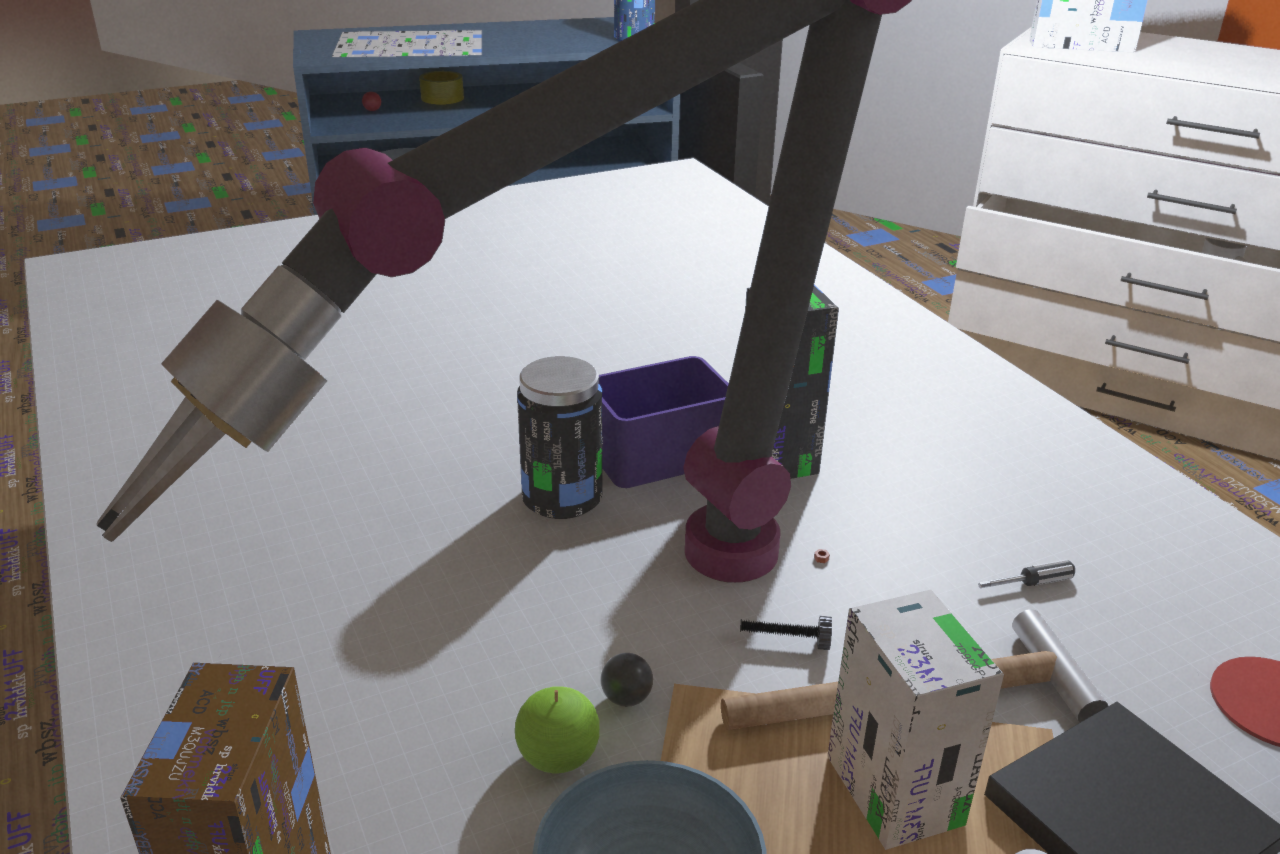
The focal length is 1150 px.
Is the bin at (662,432) further away from the camera than the surface at (248,409)?
1) Yes
2) No
1
What's the range from the camera to the surface at (1087,40)?
1) 2299 mm
2) 1157 mm
3) 582 mm
1
Is distance camera to the jar at (560,436) smaller than 3000 mm?
1) No
2) Yes
2
I want to know how far the ball at (626,679) is from the camera.
1) 1554 mm
2) 907 mm
3) 530 mm
2
Depth estimate for the screwdriver at (1038,574), please.
1) 1059 mm
2) 4794 mm
3) 2253 mm
1
What is the depth value of the surface at (1052,438)?
1) 1288 mm
2) 2598 mm
3) 907 mm
4) 1829 mm
1
